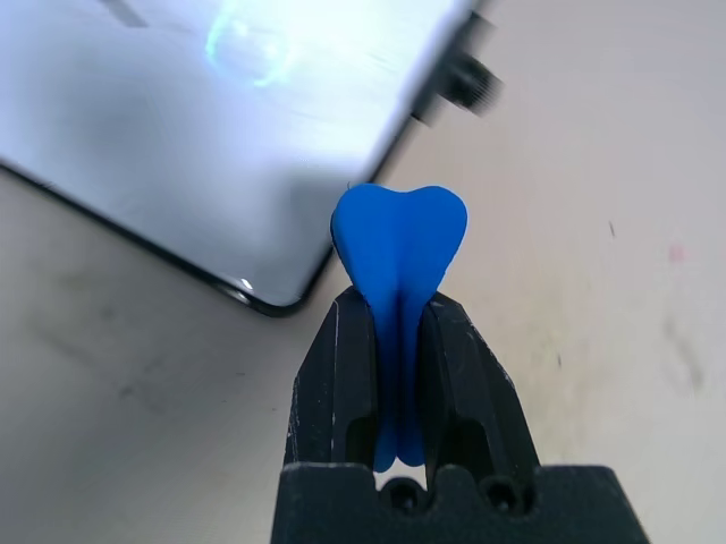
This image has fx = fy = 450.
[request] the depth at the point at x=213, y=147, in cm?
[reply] Its depth is about 15.6 cm.
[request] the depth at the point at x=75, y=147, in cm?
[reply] Its depth is about 16.2 cm.
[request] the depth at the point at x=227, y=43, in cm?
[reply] Its depth is about 14.4 cm.
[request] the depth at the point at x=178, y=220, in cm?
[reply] Its depth is about 16.6 cm.
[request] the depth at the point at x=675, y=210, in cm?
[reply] Its depth is about 22.1 cm.
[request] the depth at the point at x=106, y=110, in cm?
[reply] Its depth is about 15.6 cm.
